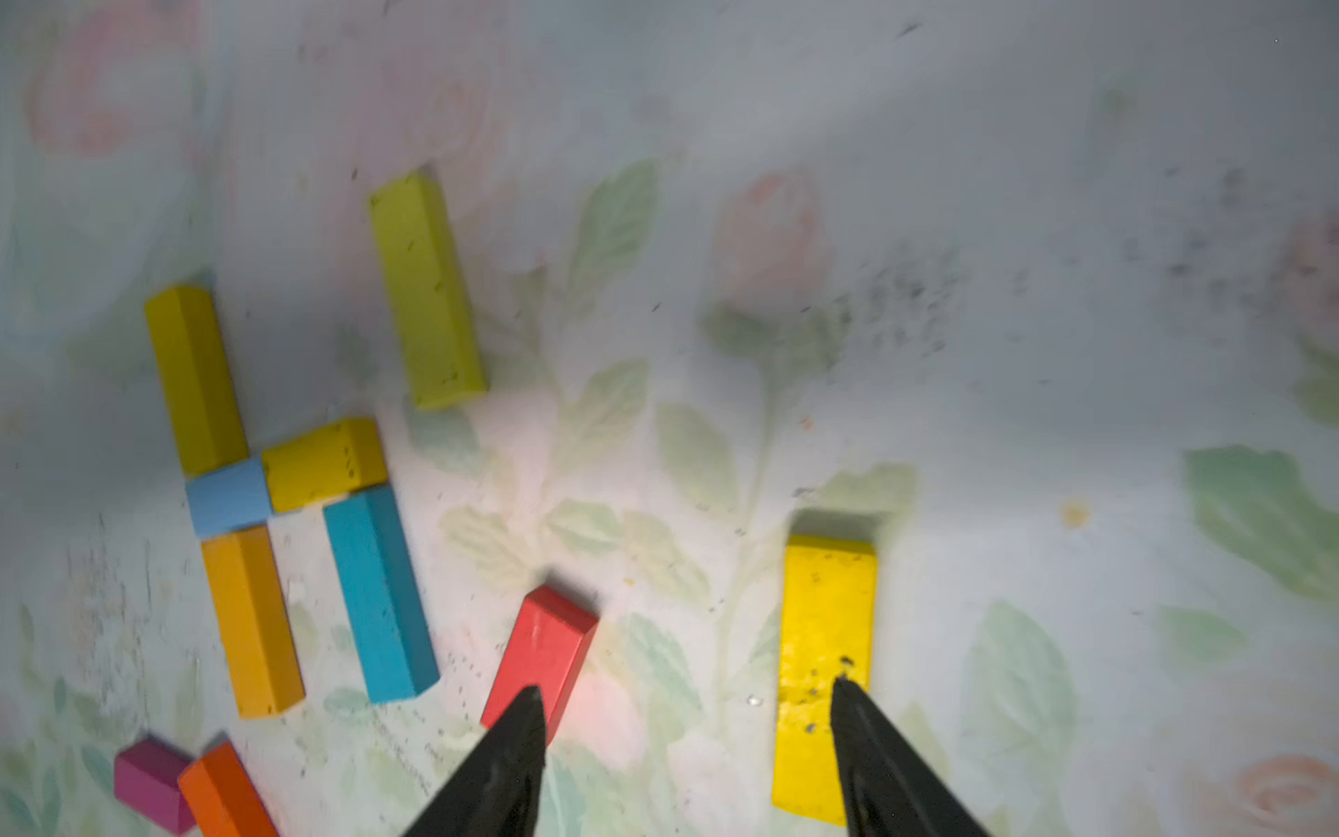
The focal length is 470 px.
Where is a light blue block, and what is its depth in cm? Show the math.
Location: (229, 498)
Opposite edges: (220, 468), (238, 529)
Span in the image = √((238 - 220)² + (529 - 468)²) = 64 px
Real span ≈ 3.0 cm
Distance from the camera = focal length · real span / span in the image = 470 · 3.0 / 64 = 22.0 cm
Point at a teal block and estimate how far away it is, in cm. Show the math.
Location: (376, 595)
Opposite edges: (345, 604), (417, 586)
Span in the image = √((417 - 345)² + (604 - 586)²) = 74 px
Real span ≈ 3.4 cm
Distance from the camera = focal length · real span / span in the image = 470 · 3.4 / 74 = 21.6 cm
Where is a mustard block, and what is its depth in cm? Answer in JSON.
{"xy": [193, 376], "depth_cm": 24.1}
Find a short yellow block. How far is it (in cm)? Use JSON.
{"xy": [324, 464], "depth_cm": 22.0}
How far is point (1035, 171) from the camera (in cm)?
14.5
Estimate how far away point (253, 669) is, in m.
0.244
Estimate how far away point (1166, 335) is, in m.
0.138
